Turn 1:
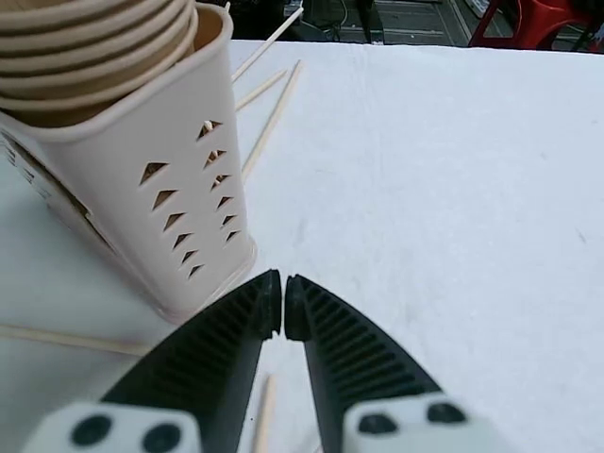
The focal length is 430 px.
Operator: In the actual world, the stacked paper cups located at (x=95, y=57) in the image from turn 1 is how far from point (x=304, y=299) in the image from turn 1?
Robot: 0.084 m.
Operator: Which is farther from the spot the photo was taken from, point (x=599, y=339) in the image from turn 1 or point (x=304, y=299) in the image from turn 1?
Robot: Point (x=599, y=339) in the image from turn 1.
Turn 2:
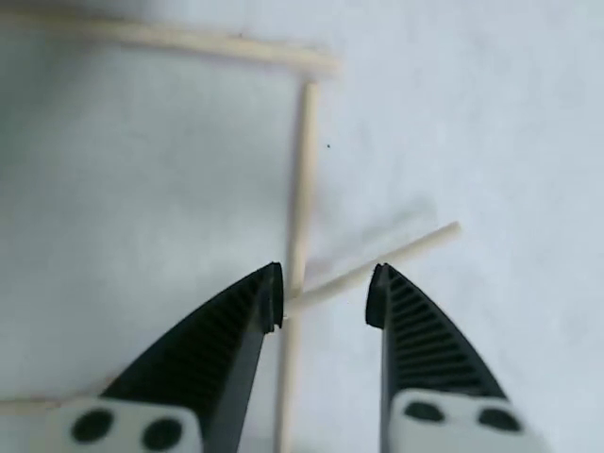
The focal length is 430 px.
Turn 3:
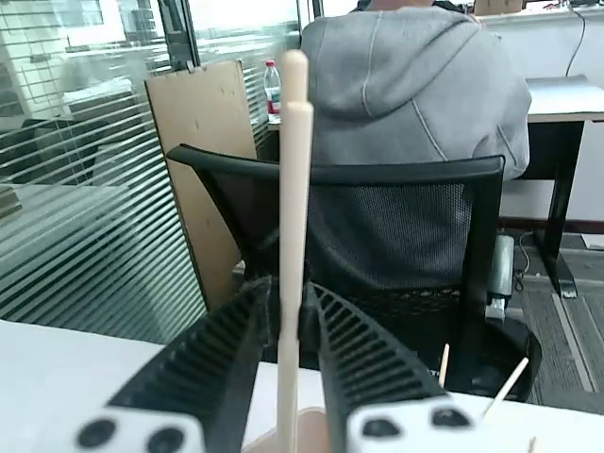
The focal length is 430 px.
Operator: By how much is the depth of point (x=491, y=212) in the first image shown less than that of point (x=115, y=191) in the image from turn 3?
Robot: 0.643 m.
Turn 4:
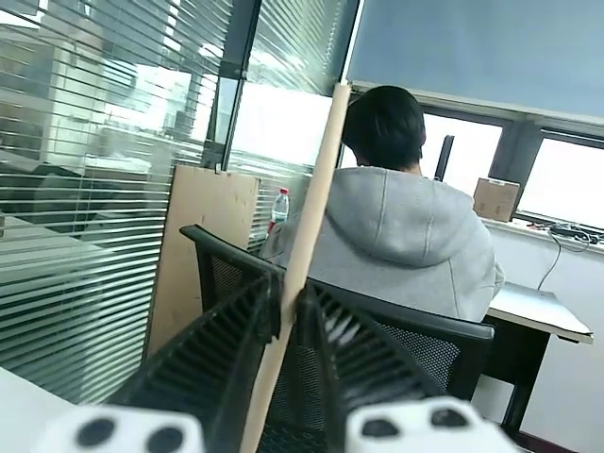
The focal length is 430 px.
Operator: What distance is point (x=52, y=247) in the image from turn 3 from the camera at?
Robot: 0.824 m.
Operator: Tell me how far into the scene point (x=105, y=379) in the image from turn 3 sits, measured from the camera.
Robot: 0.519 m.
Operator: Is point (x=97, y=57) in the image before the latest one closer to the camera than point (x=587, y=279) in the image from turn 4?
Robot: Yes.
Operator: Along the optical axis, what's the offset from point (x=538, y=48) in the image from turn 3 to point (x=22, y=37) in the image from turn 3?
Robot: -0.867 m.
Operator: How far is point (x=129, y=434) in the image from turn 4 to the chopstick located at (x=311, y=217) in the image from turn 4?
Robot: 0.090 m.
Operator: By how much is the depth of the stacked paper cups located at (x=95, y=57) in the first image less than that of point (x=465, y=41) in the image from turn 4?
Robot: 1.679 m.
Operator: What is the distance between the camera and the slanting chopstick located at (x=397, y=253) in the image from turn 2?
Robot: 0.152 m.
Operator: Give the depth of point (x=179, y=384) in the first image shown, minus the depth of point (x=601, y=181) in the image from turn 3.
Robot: -1.586 m.
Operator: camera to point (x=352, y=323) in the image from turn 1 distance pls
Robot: 0.111 m.
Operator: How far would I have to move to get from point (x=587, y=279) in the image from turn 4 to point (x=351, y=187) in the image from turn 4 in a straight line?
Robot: 1.417 m.
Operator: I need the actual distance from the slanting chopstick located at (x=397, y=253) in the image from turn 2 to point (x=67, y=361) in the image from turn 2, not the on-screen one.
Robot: 0.141 m.
